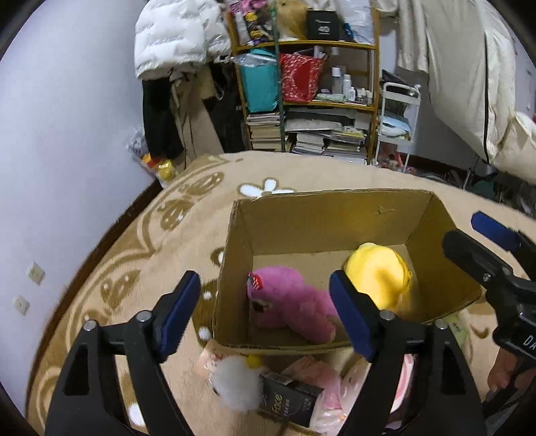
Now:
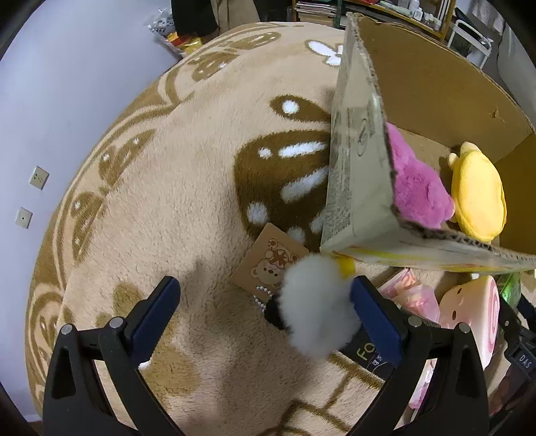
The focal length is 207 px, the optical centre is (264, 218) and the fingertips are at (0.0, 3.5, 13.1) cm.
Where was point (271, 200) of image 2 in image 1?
[211, 325]
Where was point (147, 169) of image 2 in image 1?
[138, 302]
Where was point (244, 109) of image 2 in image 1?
[194, 261]
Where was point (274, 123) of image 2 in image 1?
[213, 271]
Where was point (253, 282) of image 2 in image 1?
[206, 371]
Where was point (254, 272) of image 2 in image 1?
[206, 366]
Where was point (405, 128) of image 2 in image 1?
[308, 252]
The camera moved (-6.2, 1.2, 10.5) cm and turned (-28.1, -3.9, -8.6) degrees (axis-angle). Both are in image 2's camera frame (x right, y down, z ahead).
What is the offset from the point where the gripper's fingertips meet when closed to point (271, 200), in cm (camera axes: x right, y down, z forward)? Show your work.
Match in image 1: (211, 325)
Lens distortion: too large to triangulate
Depth by eye ≈ 15.4 cm
Right of the camera = (x - centre x) * depth / focal length = (271 - 264) * 15.4 / 207 = 0.5 cm
Down from the camera = (y - centre y) * depth / focal length = (200 - 218) * 15.4 / 207 = -1.3 cm
From the fingertips = (right, down, depth) - fingertips = (0.5, -1.3, 15.4) - (0.0, 3.5, 13.1) = (0.5, -4.8, 2.3) cm
Is that point where the fingertips would close? no
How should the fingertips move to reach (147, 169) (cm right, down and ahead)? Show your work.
Match in image 1: (138, 302)
Lens distortion: too large to triangulate
Depth by eye ≈ 17.6 cm
Right of the camera ≈ -11.5 cm
Down from the camera ≈ -4.9 cm
From the fingertips = (right, down, depth) - fingertips = (-11.5, -4.9, 17.6) - (0.0, 3.5, 13.1) = (-11.5, -8.4, 4.5) cm
Is that point where the fingertips would close? no
